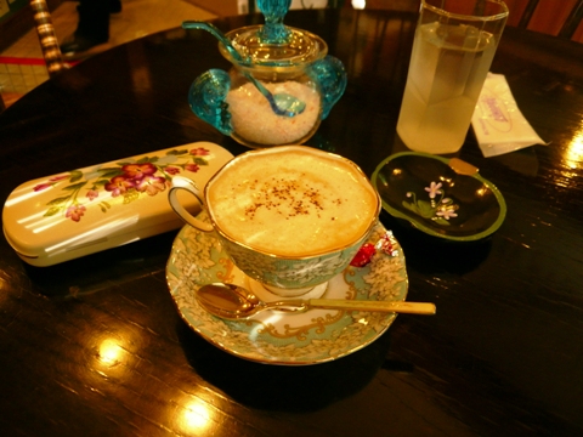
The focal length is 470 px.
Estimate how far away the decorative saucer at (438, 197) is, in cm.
35.4
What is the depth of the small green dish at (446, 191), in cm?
35.4
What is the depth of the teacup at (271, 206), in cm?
28.0
